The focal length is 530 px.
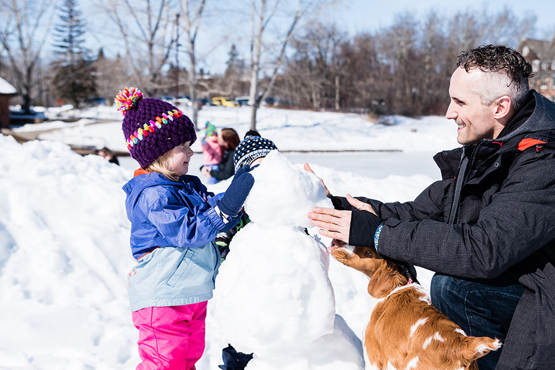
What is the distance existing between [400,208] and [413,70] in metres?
44.0

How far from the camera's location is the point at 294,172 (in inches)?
94.6

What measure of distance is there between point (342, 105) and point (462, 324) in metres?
45.2

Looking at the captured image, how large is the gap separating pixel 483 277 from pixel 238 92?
31.9 meters

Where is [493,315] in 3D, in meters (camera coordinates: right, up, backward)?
(1.03, -0.62, -2.45)

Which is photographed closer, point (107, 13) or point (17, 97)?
point (107, 13)

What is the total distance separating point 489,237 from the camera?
6.95 ft

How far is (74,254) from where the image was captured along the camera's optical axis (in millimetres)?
5136

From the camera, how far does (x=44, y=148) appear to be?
24.0 ft

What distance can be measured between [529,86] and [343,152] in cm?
1902

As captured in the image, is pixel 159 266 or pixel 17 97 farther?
pixel 17 97

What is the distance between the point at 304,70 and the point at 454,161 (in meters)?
36.5

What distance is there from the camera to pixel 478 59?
8.14 feet

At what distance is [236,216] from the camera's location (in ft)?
8.61

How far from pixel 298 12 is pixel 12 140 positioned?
20.9m

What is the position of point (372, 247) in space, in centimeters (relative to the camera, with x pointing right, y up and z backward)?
(43, -28, -235)

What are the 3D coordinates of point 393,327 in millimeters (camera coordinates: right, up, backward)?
(494, -604, -2200)

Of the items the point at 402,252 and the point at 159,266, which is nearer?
the point at 402,252

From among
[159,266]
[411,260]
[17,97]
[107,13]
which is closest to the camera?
[411,260]

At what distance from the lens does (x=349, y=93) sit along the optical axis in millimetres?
46165

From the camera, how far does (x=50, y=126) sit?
1305 inches

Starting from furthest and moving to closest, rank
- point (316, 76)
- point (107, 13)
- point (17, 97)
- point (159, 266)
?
point (17, 97), point (316, 76), point (107, 13), point (159, 266)

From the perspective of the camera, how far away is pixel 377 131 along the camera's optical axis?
31.0 metres
